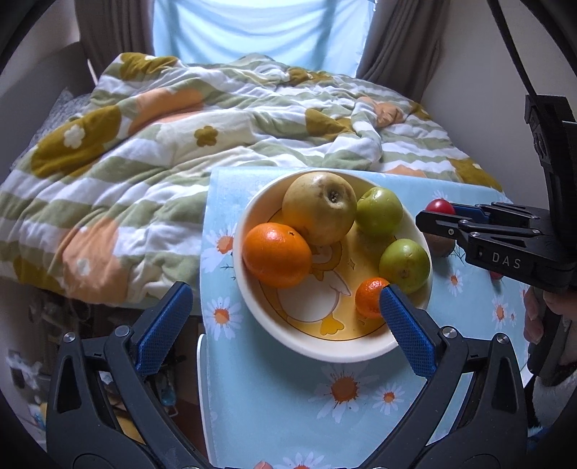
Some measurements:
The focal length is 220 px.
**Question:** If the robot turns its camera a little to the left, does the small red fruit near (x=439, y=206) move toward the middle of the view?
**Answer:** No.

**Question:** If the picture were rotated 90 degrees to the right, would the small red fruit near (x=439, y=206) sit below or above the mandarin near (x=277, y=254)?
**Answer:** Below.

